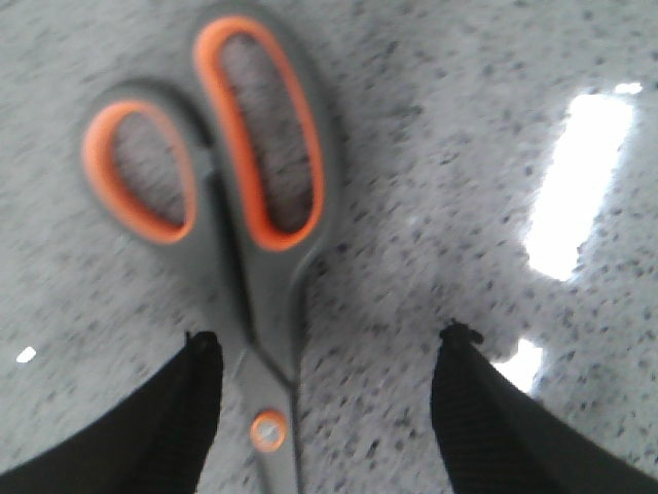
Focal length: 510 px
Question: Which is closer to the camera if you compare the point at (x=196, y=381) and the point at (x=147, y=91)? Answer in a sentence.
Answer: The point at (x=196, y=381) is nearer the lens.

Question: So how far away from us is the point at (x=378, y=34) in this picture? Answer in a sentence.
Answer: It's roughly 0.138 meters from the lens.

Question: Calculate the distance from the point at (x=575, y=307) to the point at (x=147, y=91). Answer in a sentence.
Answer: That's roughly 0.135 meters.

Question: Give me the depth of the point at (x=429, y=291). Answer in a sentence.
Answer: The depth is 0.145 meters.

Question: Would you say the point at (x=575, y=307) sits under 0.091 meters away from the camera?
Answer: No.

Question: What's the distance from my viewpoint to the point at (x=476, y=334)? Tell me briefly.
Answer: Close to 0.143 meters.

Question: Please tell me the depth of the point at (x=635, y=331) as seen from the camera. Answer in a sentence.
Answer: It's about 0.134 meters away.

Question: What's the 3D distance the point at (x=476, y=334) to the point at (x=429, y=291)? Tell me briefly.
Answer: Estimated: 0.018 meters.

